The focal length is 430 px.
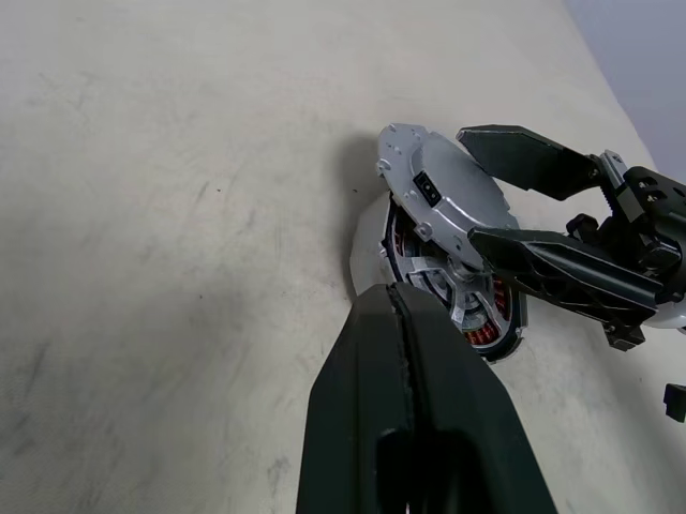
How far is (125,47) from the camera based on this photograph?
0.599 ft

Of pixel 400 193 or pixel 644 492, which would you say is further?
pixel 644 492

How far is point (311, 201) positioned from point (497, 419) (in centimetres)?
15.7

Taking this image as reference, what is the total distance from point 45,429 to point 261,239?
0.098m

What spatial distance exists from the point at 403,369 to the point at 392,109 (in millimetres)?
238

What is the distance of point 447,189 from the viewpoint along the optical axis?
0.582 ft

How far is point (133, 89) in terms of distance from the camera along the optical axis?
0.176m

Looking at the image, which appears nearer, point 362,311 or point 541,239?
point 362,311

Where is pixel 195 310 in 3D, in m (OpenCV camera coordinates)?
(-0.053, 0.019, 0.153)

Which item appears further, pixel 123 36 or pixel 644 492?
pixel 644 492

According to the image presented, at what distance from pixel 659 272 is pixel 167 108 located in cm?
21.8

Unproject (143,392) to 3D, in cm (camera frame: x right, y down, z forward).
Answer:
(-6.3, 4.2, 13.3)

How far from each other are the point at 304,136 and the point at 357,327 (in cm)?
16.7

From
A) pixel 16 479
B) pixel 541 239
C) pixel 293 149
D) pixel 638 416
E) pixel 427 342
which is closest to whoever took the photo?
pixel 427 342

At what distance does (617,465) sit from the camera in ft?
0.816

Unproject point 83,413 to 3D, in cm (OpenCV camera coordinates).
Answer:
(-7.6, 4.5, 12.1)

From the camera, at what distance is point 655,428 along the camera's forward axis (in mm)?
288

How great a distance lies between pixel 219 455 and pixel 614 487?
231 millimetres

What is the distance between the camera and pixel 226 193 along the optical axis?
18.1cm

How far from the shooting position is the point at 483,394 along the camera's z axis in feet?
0.205

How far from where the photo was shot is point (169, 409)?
135 mm

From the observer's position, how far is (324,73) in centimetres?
25.2

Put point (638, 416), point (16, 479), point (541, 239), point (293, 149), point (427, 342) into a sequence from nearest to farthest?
point (427, 342) → point (16, 479) → point (541, 239) → point (293, 149) → point (638, 416)
